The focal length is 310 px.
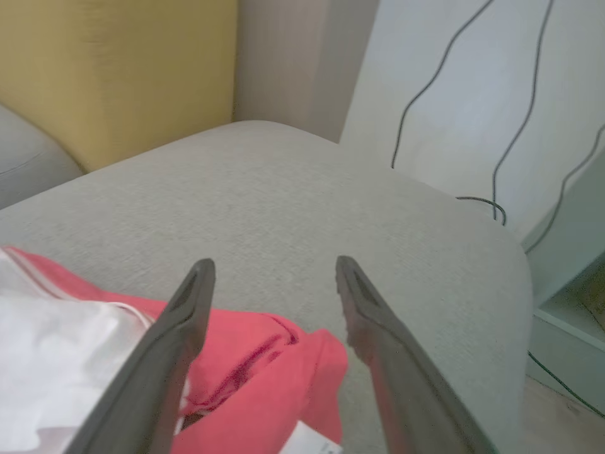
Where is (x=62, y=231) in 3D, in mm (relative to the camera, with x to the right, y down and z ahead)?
(-228, 4, 270)

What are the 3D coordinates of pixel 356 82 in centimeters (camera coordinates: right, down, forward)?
(13.1, -35.3, 78.3)

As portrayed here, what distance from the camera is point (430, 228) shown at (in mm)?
400

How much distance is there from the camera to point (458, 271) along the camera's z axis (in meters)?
0.35

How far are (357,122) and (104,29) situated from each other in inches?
23.66

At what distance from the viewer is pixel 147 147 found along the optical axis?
0.51 m

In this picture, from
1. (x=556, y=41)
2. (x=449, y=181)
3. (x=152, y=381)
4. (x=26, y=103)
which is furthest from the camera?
(x=449, y=181)

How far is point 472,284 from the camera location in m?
0.34

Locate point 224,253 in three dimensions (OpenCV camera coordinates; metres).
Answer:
(-0.073, 0.025, 0.284)

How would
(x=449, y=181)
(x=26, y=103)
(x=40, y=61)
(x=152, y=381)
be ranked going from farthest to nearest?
(x=449, y=181)
(x=26, y=103)
(x=40, y=61)
(x=152, y=381)

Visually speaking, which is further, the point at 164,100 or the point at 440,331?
the point at 164,100

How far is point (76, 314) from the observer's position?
5.77 inches

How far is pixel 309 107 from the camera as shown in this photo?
632 millimetres

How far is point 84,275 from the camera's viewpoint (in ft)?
0.76

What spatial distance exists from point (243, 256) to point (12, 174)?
385 mm

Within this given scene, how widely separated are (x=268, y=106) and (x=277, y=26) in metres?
0.14

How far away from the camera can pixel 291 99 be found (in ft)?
2.04

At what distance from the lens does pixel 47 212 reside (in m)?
0.29

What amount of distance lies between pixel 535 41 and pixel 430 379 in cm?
71.9

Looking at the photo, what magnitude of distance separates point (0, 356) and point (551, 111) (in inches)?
31.89

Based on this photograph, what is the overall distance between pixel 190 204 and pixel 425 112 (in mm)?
597

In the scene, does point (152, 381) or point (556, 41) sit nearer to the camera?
point (152, 381)

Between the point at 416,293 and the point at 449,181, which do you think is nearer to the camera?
the point at 416,293
